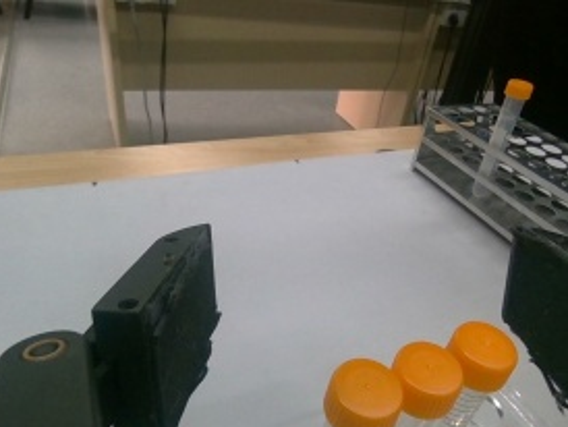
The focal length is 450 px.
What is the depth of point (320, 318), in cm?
31.0
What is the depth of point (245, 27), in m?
1.488
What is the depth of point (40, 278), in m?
0.298
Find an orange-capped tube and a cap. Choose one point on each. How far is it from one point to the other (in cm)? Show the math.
Orange-capped tube: pixel (365, 392), depth ≈ 12.1 cm
Cap: pixel (481, 347), depth ≈ 14.2 cm
Gap across the image ≈ 4.0 cm
Depth gap = 14.2 − 12.1 = 2.1 cm
Distance = √(gap across the image² + depth gap²) = √(4.0² + 2.1²) = 4.5 cm
